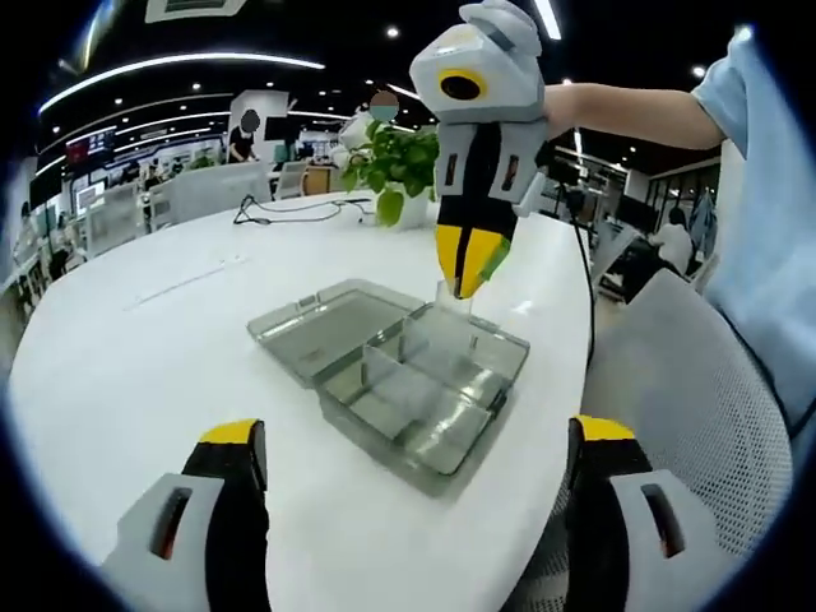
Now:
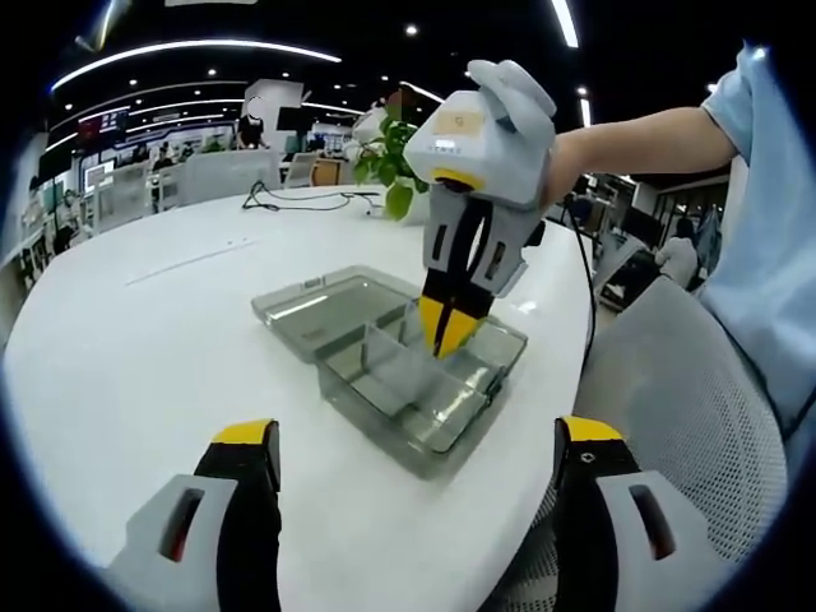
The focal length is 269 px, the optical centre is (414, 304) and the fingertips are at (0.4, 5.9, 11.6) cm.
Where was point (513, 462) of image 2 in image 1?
[520, 474]
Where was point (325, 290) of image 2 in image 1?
[321, 307]
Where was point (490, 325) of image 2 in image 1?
[489, 334]
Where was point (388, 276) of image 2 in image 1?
[384, 288]
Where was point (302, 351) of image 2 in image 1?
[301, 376]
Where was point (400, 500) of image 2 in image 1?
[409, 520]
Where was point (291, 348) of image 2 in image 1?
[290, 374]
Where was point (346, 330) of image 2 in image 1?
[343, 352]
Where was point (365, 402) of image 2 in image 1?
[366, 425]
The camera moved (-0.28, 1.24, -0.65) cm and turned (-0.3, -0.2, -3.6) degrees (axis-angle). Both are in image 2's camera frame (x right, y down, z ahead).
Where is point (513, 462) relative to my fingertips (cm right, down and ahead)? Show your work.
Same point in image 1: (520, 474)
Lens distortion: too large to triangulate
Depth by eye ≈ 17.3 cm
Right of the camera ≈ 7.6 cm
Down from the camera ≈ 12.2 cm
From the fingertips = (right, down, depth) − fingertips = (7.6, 12.2, 17.3) − (0.4, 5.9, 11.6) = (7.2, 6.3, 5.7) cm
Between the fingers? no
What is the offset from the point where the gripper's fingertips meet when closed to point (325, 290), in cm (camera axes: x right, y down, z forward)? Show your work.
Same point in image 1: (321, 307)
Lens distortion: too large to triangulate
Depth by eye ≈ 29.9 cm
Right of the camera ≈ -10.3 cm
Down from the camera ≈ -1.7 cm
From the fingertips = (right, down, depth) − fingertips = (-10.3, -1.7, 29.9) − (0.4, 5.9, 11.6) = (-10.7, -7.6, 18.3) cm
Between the fingers? no
